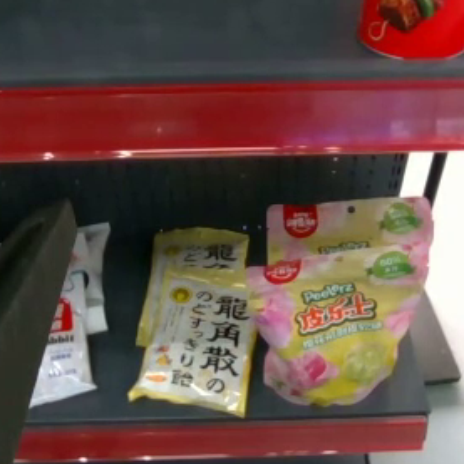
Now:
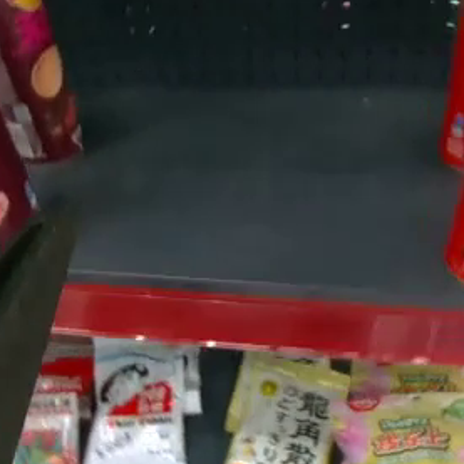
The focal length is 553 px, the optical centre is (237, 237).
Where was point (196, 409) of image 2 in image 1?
[101, 326]
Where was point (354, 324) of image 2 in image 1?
[260, 102]
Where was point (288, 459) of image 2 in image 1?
[208, 363]
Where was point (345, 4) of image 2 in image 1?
out of view
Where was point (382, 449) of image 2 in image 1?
[307, 327]
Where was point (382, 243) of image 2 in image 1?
[288, 29]
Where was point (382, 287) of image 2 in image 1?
[291, 60]
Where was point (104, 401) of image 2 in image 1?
out of view
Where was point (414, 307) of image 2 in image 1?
[329, 76]
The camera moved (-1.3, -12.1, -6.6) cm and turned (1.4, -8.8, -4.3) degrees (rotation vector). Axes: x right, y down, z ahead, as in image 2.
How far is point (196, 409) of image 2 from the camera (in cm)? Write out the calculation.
In image 1: (101, 326)
Lens distortion: small
Corrected for the turn = (101, 326) rotated by (-1.4, 8.8, 4.3) degrees = (181, 330)
Disparity in y = 330 − 409 = -79 px
Pixels from centre = 330 − 237 = 93 px
Depth = (focal length × move down − pixels from centre × move ahead) ÷ disparity = (553 × (-12.1) − 93 × (-6.6)) ÷ (-79) = (-6691.3 − (-613.8)) ÷ (-79) = -6077.5 ÷ (-79) = 76.9 cm
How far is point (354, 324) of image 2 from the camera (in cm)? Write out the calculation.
In image 1: (260, 102)
Lens distortion: small
Corrected for the turn = (260, 102) rotated by (-1.4, 8.8, 4.3) degrees = (356, 119)
Disparity in y = 119 − 324 = -205 px
Pixels from centre = 119 − 237 = -118 px
Depth = (focal length × move down − pixels from centre × move ahead) ÷ disparity = (553 × (-12.1) − (-118) × (-6.6)) ÷ (-205) = (-6691.3 − 778.8) ÷ (-205) = -7470.1 ÷ (-205) = 36.4 cm
